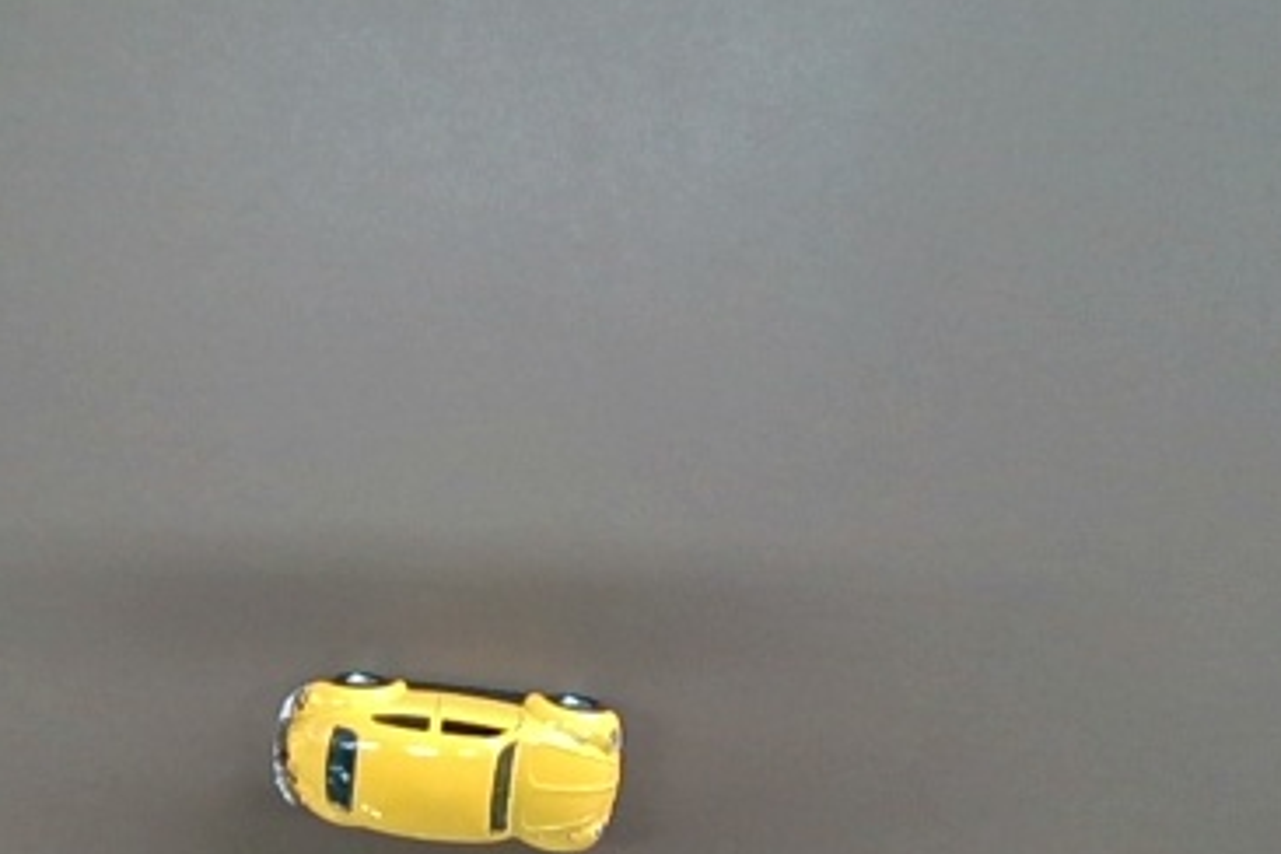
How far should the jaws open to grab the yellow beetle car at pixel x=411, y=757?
Close to 0.048m.

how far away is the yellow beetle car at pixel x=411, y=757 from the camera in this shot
0.413m, roughly.

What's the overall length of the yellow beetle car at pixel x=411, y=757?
Probably 0.108m.

